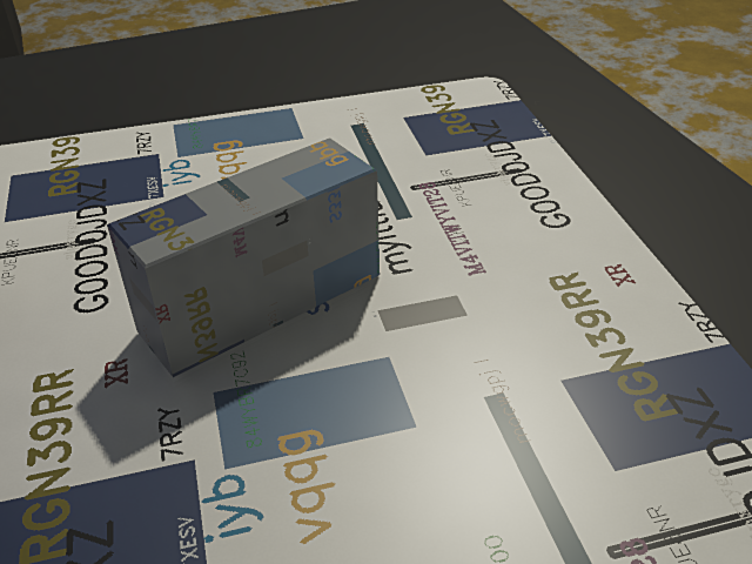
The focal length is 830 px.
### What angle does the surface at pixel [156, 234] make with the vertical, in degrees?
90°

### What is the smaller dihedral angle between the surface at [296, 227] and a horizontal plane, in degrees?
90°

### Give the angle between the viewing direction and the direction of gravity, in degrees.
50°

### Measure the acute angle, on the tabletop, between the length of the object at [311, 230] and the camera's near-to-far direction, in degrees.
54°

